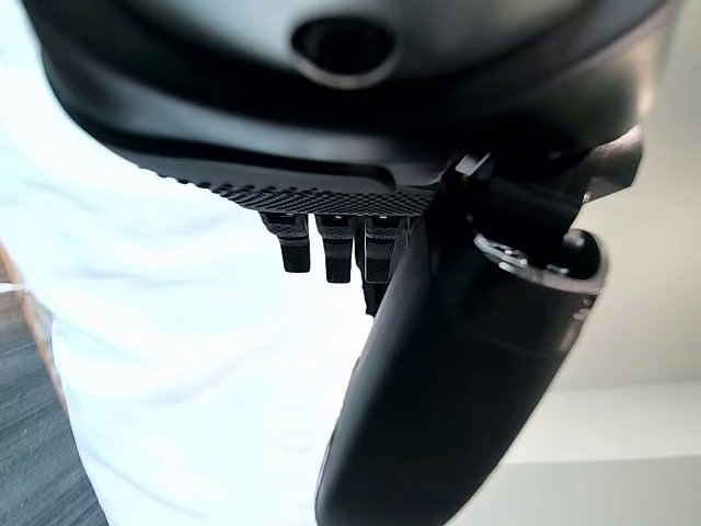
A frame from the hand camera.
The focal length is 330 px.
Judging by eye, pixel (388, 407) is 0.071 metres from the camera.
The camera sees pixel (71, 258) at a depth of 0.279 metres.
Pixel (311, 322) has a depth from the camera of 0.317 metres.
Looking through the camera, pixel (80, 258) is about 0.280 metres away.
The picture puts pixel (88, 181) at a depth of 0.264 metres.
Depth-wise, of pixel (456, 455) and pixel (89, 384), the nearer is pixel (456, 455).
